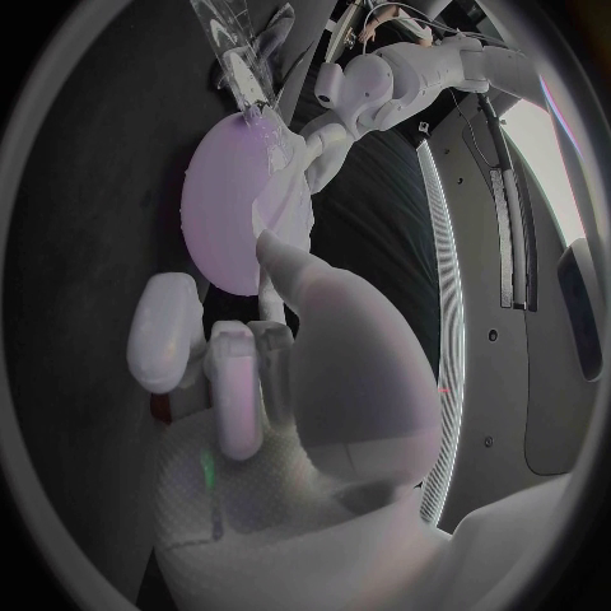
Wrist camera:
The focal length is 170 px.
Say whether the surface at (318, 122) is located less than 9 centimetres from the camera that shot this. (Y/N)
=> N.
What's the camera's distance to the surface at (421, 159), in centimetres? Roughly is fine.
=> Roughly 162 centimetres.
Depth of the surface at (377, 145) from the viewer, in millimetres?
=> Roughly 1279 millimetres.
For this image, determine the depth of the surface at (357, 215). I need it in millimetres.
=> Roughly 979 millimetres.
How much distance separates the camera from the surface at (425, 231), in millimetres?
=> Roughly 1301 millimetres.
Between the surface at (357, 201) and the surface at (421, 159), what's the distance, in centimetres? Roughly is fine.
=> Roughly 170 centimetres.
